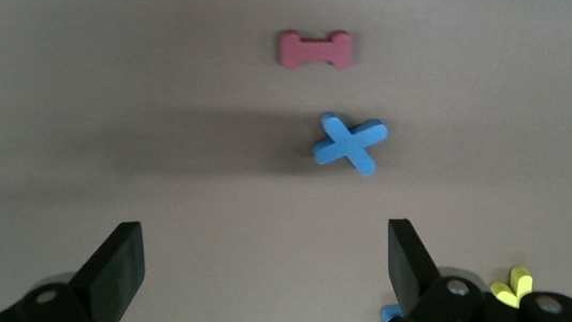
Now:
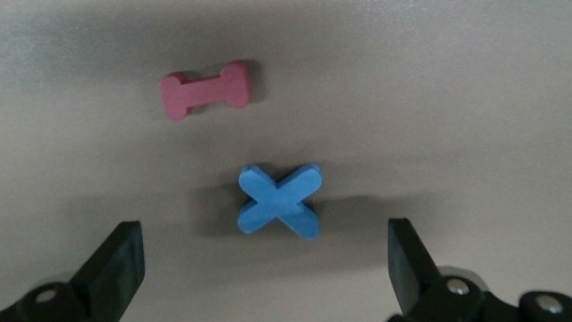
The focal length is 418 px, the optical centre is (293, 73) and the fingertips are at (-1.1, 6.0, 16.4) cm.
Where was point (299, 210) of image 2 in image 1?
[364, 153]
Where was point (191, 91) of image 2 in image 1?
[306, 49]
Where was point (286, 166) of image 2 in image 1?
[360, 118]
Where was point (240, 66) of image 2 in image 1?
[349, 37]
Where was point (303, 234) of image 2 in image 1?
[362, 170]
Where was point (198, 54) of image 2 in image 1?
[313, 17]
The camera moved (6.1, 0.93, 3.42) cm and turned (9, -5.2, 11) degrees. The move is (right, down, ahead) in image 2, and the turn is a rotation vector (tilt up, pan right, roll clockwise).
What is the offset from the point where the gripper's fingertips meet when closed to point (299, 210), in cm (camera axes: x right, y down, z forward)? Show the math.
Same point in image 1: (364, 153)
Lens distortion: small
With the camera's turn undone = (364, 153) rotated by (-9, 5.2, -11) degrees = (429, 206)
Shift in x = 429 - 299 = 130 px
Pixels from centre = 429 - 293 = 136 px
Depth = (focal length * move right - pixels from centre * move ahead) / shift = (418 * 6.1 - 136 * 3.42) / 130 = (2549.8 - 465.12) / 130 = 2084.68 / 130 = 16.0 cm
Right of the camera = (x - centre x) * depth / focal length = (299 - 293) * 16.0 / 418 = 0.2 cm
Down from the camera = (y - centre y) * depth / focal length = (210 - 73) * 16.0 / 418 = 5.2 cm
From the fingertips = (right, down, depth) - fingertips = (0.2, 5.2, 16.0) - (-1.1, 6.0, 16.4) = (1.3, -0.8, -0.4) cm
If I closed now, would that point be between the fingertips? yes
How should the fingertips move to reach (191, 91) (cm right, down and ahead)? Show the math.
Same point in image 1: (306, 49)
Lens distortion: small
With the camera's turn undone = (306, 49) rotated by (-9, 5.2, -11) degrees = (346, 109)
Shift in x = 346 - 191 = 155 px
Pixels from centre = 346 - 293 = 53 px
Depth = (focal length * move right - pixels from centre * move ahead) / shift = (418 * 6.1 - 53 * 3.42) / 155 = (2549.8 - 181.26) / 155 = 2368.54 / 155 = 15.3 cm
Right of the camera = (x - centre x) * depth / focal length = (191 - 293) * 15.3 / 418 = -3.7 cm
Down from the camera = (y - centre y) * depth / focal length = (91 - 73) * 15.3 / 418 = 0.7 cm
From the fingertips = (right, down, depth) - fingertips = (-3.7, 0.7, 15.3) - (-1.1, 6.0, 16.4) = (-2.6, -5.3, -1.1) cm
If I closed now, would that point be between the fingertips? no
